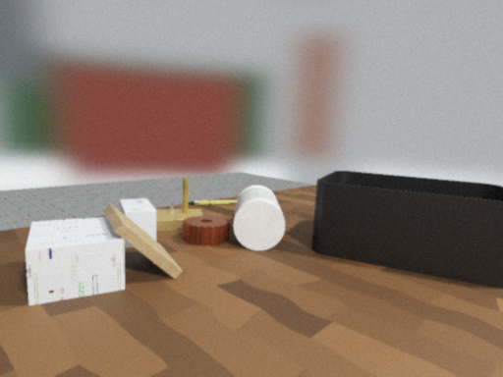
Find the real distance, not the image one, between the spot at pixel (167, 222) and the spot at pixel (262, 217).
14.2 cm.

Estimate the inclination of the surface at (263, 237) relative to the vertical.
0 degrees.

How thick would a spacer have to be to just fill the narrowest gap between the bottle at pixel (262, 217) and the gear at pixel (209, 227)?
0.7 cm.

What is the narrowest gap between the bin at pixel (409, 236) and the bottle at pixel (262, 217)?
3.5 cm.

